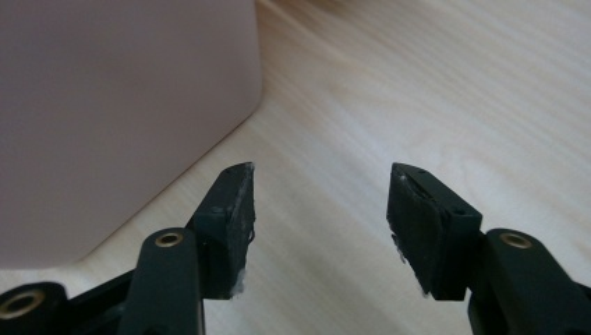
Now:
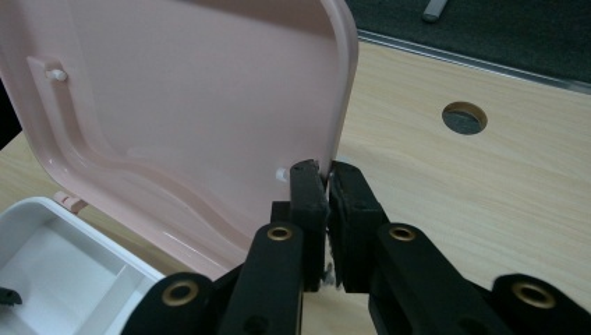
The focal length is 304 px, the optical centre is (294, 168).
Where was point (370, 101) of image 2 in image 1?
out of view
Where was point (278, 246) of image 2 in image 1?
on the gripper
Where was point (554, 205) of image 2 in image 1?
out of view
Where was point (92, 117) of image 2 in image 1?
out of view
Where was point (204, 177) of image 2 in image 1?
out of view
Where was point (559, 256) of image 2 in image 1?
out of view
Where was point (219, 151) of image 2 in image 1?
out of view
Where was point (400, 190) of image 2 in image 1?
out of view
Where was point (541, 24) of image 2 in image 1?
out of view
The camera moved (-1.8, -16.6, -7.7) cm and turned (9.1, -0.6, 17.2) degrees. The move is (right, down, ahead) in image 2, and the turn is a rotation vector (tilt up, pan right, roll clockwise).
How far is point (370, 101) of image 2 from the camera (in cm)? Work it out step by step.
In image 1: out of view, so can't triangulate
Depth ≈ 38.5 cm
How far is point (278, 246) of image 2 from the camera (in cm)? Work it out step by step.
In image 1: it moves with the camera, so can't triangulate
Depth ≈ 6.8 cm
